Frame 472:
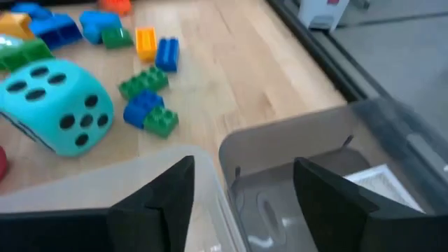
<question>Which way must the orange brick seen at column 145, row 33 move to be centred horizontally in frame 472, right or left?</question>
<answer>Right.</answer>
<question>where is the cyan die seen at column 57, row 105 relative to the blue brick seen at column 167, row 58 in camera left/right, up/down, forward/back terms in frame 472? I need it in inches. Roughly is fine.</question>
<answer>3 inches to the left, 3 inches down, 5 inches back.</answer>
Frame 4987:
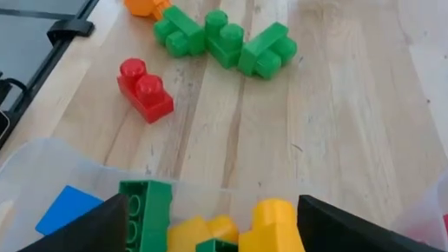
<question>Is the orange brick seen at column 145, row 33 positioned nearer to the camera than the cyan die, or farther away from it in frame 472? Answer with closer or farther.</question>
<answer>Farther.</answer>
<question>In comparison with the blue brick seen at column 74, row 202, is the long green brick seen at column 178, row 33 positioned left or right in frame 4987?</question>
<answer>Right.</answer>
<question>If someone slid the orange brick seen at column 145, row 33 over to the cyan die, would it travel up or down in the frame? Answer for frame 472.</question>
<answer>Down.</answer>
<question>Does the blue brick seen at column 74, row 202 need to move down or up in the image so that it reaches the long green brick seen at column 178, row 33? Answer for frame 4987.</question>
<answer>Up.</answer>
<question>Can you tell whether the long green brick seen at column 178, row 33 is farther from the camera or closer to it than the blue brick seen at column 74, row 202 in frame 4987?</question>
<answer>Farther.</answer>
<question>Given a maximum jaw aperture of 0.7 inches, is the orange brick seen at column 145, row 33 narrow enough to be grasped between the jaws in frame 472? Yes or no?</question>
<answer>No.</answer>
